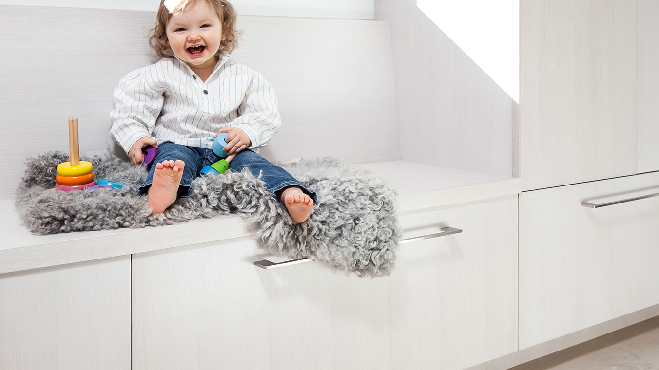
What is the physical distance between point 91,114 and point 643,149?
4.71 feet

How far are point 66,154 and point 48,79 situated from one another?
185 mm

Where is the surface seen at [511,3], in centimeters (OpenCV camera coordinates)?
(42, -42, 151)

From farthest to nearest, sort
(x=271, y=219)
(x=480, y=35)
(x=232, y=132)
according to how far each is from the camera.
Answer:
(x=480, y=35) > (x=232, y=132) > (x=271, y=219)

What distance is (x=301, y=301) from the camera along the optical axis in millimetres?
1204

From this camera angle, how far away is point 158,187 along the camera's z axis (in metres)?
1.06

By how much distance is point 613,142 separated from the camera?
5.70 ft

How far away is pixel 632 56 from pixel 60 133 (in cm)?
145

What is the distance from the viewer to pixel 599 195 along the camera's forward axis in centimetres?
172

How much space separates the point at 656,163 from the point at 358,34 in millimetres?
909

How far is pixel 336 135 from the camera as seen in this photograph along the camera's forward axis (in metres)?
1.73

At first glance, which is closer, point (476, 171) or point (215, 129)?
point (215, 129)

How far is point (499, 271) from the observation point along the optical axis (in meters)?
1.52

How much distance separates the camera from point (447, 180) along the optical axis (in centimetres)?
150

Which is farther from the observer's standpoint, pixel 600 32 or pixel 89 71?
pixel 600 32

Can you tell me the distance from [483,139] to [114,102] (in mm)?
869

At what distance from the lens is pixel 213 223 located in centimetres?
109

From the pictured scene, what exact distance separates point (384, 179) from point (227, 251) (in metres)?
0.35

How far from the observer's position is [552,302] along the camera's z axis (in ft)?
5.38

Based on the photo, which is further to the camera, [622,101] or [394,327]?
[622,101]

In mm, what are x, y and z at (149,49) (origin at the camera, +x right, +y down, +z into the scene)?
(-408, -309, 1469)

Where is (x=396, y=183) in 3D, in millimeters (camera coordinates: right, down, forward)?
(147, -4, 1460)

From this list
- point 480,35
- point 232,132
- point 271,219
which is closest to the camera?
point 271,219
